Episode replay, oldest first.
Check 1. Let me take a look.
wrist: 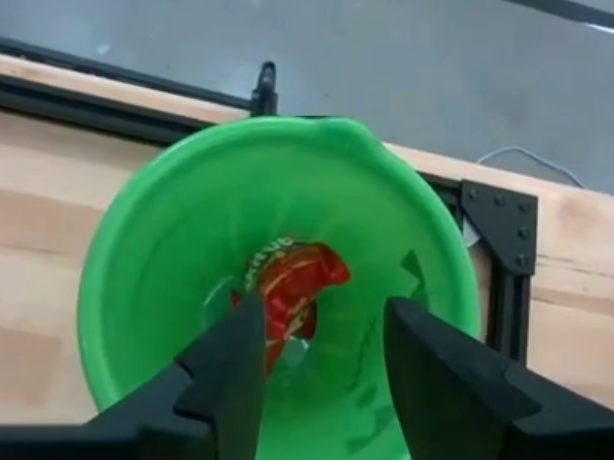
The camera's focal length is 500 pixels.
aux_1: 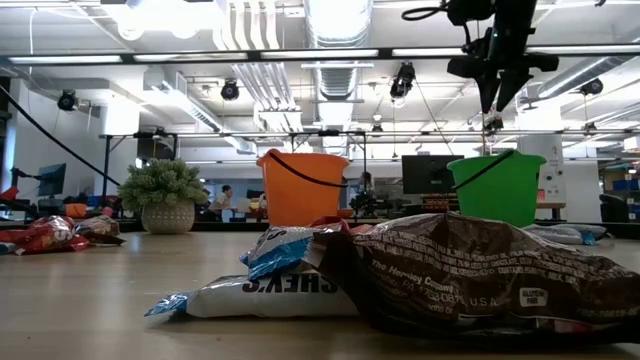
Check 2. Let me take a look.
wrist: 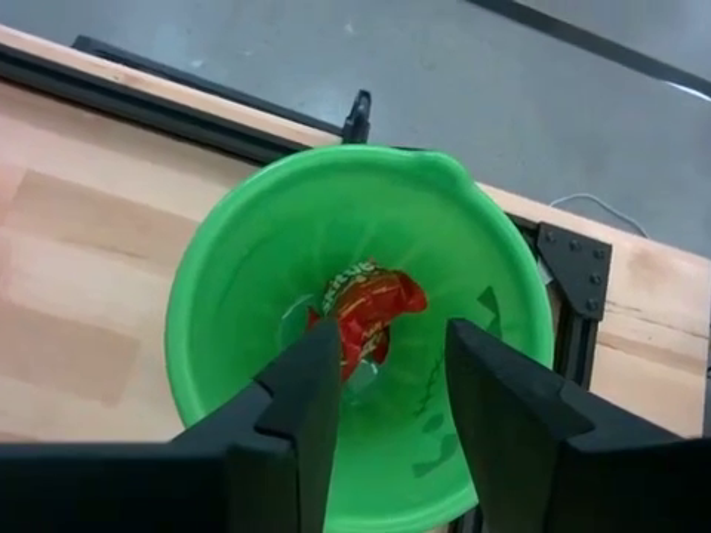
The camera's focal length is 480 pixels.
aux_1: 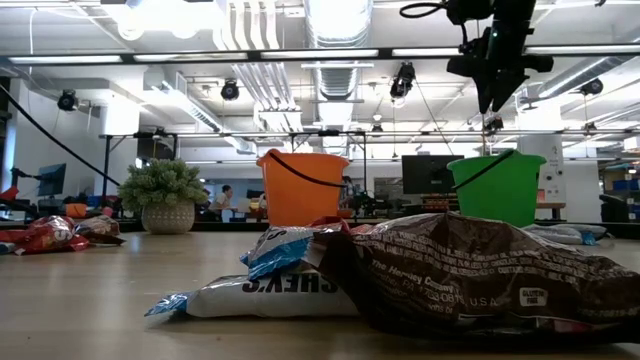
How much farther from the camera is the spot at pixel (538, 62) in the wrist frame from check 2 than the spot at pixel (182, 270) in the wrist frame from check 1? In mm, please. 1181 millimetres
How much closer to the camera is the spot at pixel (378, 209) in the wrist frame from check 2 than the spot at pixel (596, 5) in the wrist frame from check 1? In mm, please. 1354 millimetres
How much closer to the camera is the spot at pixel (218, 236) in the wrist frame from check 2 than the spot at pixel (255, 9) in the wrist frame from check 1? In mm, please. 1163 millimetres
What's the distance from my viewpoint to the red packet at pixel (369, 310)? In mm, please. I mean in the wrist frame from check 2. approx. 284 millimetres
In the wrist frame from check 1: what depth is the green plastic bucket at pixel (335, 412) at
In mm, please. approx. 271 millimetres
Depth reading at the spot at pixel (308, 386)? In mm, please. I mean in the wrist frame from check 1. approx. 312 millimetres
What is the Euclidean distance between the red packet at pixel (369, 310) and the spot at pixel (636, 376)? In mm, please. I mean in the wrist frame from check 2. approx. 232 millimetres
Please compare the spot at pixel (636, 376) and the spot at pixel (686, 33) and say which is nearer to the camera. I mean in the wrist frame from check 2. the spot at pixel (636, 376)
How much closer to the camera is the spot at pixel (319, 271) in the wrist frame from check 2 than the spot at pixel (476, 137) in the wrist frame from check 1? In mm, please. 1072 millimetres
